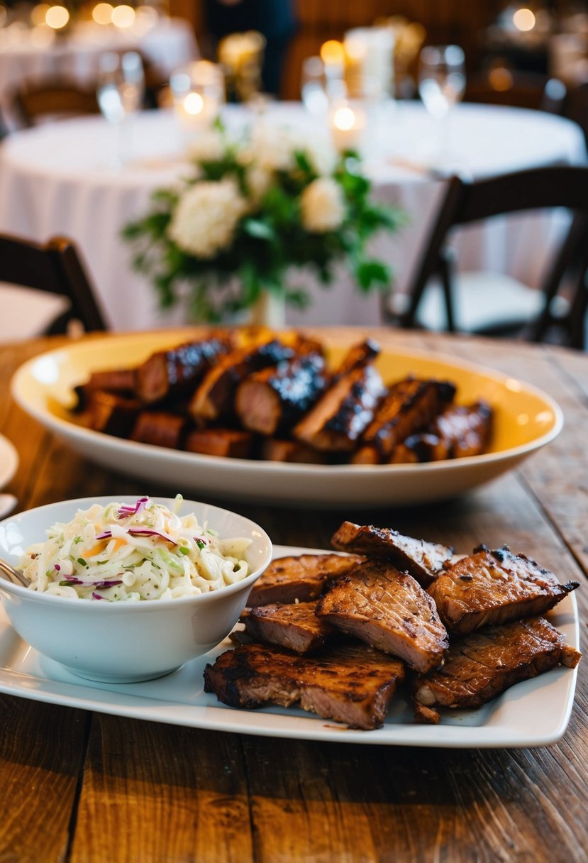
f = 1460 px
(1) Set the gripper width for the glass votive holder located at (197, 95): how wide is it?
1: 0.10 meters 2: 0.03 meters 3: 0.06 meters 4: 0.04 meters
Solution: 1
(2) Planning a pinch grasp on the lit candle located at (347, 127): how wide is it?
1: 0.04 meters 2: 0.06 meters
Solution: 2
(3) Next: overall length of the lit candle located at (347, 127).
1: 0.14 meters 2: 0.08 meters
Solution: 2
